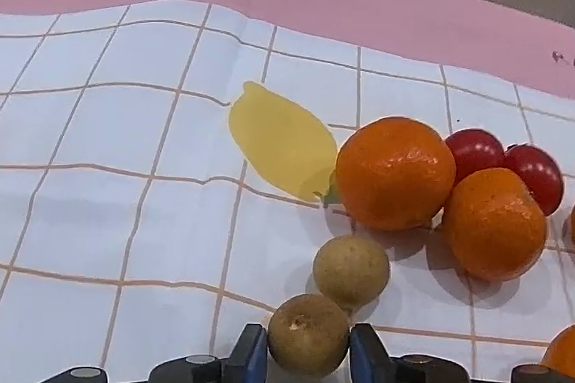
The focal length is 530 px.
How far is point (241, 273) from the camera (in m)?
0.19
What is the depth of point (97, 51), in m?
0.25
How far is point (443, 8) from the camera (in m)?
0.34
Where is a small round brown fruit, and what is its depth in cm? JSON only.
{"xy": [309, 328], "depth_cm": 15.0}
